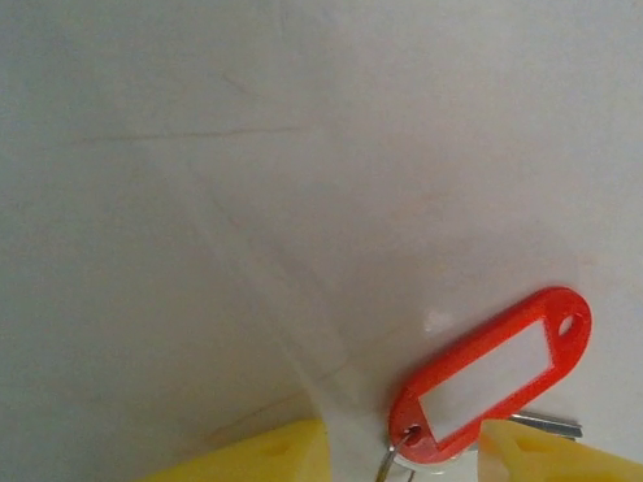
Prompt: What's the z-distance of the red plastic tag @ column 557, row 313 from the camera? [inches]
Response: 4.1

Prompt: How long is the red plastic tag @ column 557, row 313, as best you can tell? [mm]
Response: 48

